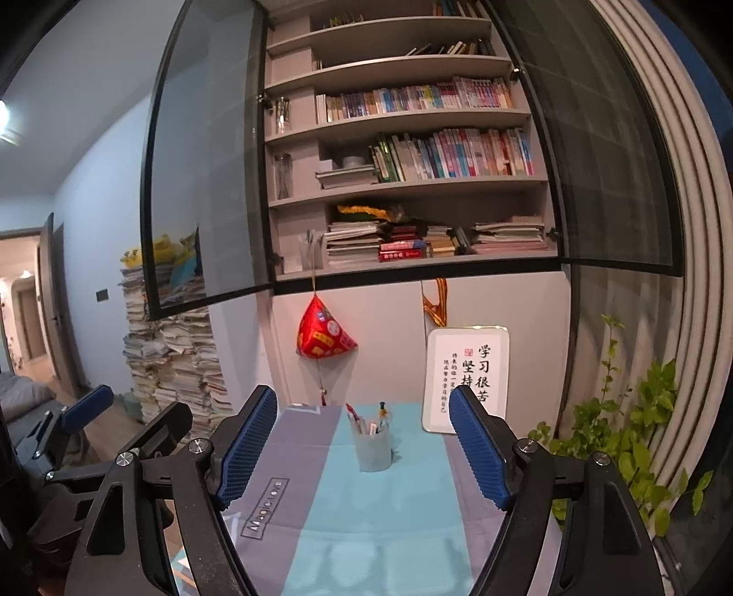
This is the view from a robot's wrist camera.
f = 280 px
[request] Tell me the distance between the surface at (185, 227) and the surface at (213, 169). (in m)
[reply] Just about 0.222 meters.
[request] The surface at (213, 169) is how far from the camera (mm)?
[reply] It's roughly 655 millimeters from the lens.
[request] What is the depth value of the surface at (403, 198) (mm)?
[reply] Close to 1027 millimeters.
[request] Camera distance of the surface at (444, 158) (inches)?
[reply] The surface at (444, 158) sits about 35.9 inches away.
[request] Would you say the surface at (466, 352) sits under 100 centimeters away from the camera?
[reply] yes
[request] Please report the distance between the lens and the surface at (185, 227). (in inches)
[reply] It's about 22.4 inches away.
